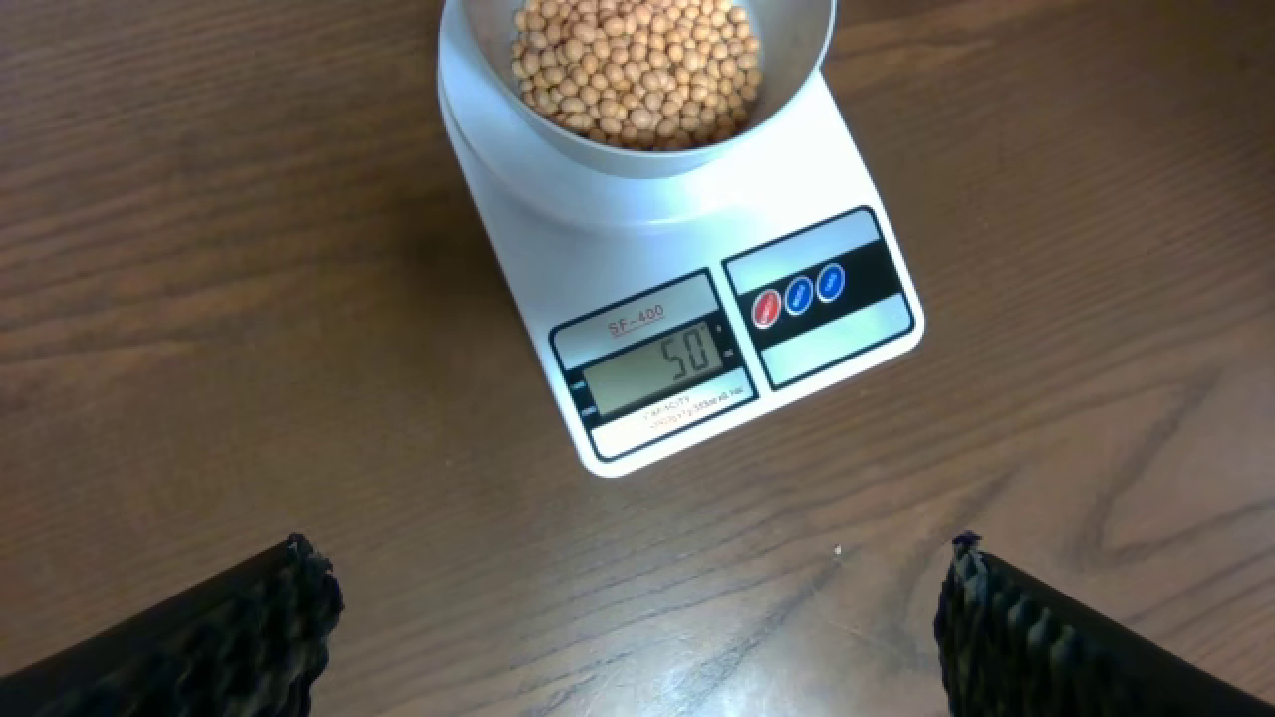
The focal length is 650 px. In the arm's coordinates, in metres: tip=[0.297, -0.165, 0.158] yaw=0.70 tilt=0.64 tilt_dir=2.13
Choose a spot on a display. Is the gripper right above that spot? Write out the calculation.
Display: at (680, 357)
Going straight down, the gripper lands at: (598, 515)
Gap right in the picture ~ 0.030 m
Gap up in the picture ~ 0.061 m
Picture right, in the arm's axes = (cos(yaw), sin(yaw)) = (cos(0.70), sin(0.70)) = (0.765, 0.644)
Picture up, in the arm's axes = (-sin(yaw), cos(yaw)) = (-0.644, 0.765)
Move = gap right * picture right + gap up * picture up = 0.030 * (0.765, 0.644) + 0.061 * (-0.644, 0.765) = (-0.016, 0.066) m
Target = tip + move = (0.297, -0.165) + (-0.016, 0.066) = (0.281, -0.099) m
Length of the move = sqrt((-0.016)**2 + 0.066**2) = 0.068 m
Lined up (within 0.02 m)? 0.068 >= 0.02, so no
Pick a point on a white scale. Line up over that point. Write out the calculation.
White scale: at (710, 285)
Going straight down, the gripper lands at: (598, 515)
Gap right in the picture ~ 0.041 m
Gap up in the picture ~ 0.089 m
Picture right, in the arm's axes = (cos(yaw), sin(yaw)) = (cos(0.70), sin(0.70)) = (0.765, 0.644)
Picture up, in the arm's axes = (-sin(yaw), cos(yaw)) = (-0.644, 0.765)
Move = gap right * picture right + gap up * picture up = 0.041 * (0.765, 0.644) + 0.089 * (-0.644, 0.765) = (-0.026, 0.094) m
Target = tip + move = (0.297, -0.165) + (-0.026, 0.094) = (0.271, -0.071) m
Length of the move = sqrt((-0.026)**2 + 0.094**2) = 0.098 m
Lined up to begin with (within 0.02 m)? 0.098 >= 0.02, so no
